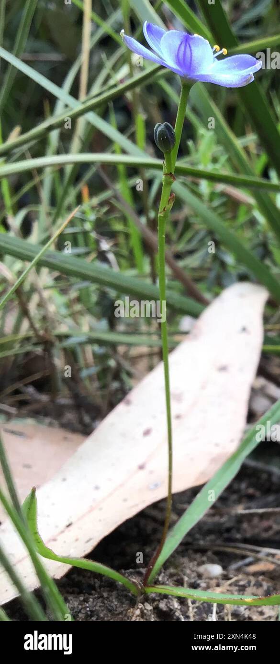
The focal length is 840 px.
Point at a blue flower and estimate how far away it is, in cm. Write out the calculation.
Position in the image: (194, 57)
Endpoints: (120, 33), (253, 77)
Size in the image = √((253 - 120)² + (77 - 33)²) = 140 px
Physical size ≈ 2.0 cm
Depth = focal length × physical size / size in the image = 840 × 2.0 / 140 = 12.0 cm
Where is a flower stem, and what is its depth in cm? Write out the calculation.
Position in the image: (163, 325)
Endpoints: (143, 583), (184, 86)
Size in the image = √((184 - 143)² + (583 - 86)²) = 499 px
Physical size ≈ 7.4 cm
Depth = focal length × physical size / size in the image = 840 × 7.4 / 499 = 12.5 cm
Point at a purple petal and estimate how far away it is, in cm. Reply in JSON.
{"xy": [225, 79], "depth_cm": 11.8}
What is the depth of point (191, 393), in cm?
19.9
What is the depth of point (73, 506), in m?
0.166
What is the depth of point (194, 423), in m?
0.190
